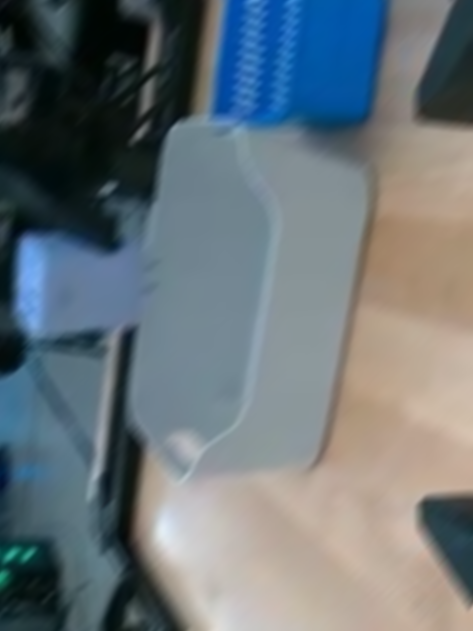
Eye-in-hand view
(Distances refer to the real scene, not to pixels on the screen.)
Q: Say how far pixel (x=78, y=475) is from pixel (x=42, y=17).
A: Approx. 3.551 m.
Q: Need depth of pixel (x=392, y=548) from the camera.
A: Approx. 0.371 m.
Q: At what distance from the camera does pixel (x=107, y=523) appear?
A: Approx. 0.782 m.
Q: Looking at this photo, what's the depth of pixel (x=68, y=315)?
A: Approx. 0.379 m.
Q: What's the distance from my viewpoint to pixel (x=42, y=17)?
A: Approx. 1.042 m.
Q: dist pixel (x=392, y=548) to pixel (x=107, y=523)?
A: Approx. 0.470 m.
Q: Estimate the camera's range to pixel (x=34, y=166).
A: Approx. 0.400 m.
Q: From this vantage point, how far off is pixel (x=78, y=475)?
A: Approx. 4.302 m.
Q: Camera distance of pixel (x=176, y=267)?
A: Approx. 0.522 m.
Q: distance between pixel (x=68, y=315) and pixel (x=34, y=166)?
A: Approx. 0.078 m.
